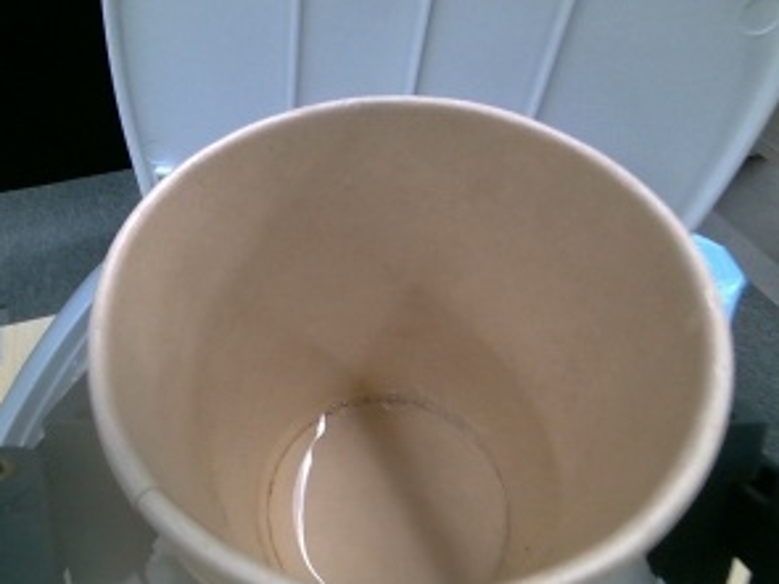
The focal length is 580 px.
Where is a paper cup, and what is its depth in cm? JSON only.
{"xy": [410, 355], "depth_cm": 15.1}
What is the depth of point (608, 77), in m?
0.141
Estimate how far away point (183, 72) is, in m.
0.162
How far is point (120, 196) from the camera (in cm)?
155.0
